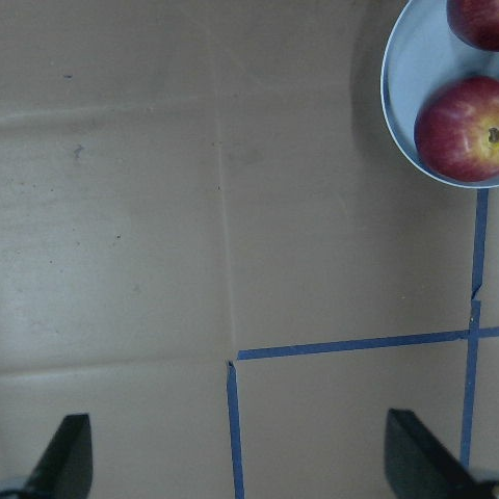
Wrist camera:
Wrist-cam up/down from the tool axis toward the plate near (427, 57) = up
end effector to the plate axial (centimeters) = 25.2
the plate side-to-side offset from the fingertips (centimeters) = right: 17.5
